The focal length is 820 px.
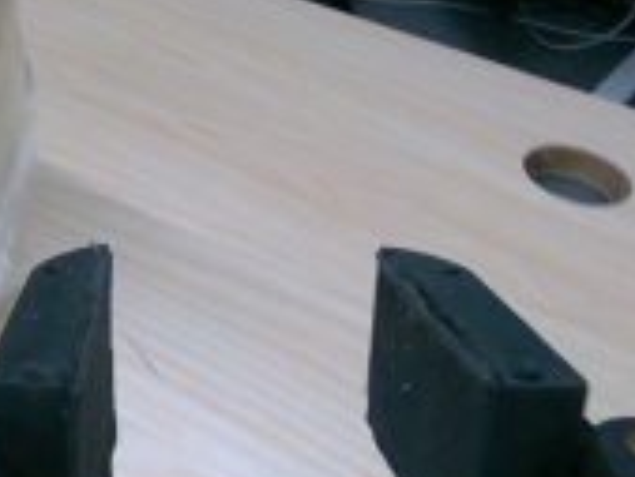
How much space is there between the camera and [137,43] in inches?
18.32

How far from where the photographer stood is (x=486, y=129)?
44.2 centimetres

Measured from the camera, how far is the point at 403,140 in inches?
16.63

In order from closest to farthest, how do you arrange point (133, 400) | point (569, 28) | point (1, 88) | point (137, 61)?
1. point (1, 88)
2. point (133, 400)
3. point (137, 61)
4. point (569, 28)

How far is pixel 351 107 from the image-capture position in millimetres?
439

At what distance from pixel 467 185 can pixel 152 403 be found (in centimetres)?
19.5

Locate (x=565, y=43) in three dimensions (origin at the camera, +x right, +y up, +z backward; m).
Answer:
(0.561, 0.452, -2.034)

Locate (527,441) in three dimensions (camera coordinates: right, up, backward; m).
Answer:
(0.018, -0.018, -0.076)

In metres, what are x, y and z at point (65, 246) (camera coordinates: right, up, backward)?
(-0.103, -0.003, -0.324)

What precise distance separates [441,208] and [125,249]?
144 millimetres

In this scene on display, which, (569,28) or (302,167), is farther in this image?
(569,28)

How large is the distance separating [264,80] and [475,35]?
1.654m

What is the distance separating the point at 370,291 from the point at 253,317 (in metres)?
0.050

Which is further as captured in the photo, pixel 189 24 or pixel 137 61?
pixel 189 24

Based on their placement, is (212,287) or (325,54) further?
(325,54)

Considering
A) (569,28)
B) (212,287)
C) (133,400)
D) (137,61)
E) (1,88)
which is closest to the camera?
(1,88)

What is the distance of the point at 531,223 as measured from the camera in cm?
38.3

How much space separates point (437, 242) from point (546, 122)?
130 millimetres

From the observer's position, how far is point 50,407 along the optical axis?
67 mm

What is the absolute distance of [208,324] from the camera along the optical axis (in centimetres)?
30.3

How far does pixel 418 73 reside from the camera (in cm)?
47.9

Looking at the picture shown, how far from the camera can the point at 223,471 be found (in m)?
0.256

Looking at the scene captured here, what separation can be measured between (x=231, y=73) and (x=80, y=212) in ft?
0.476
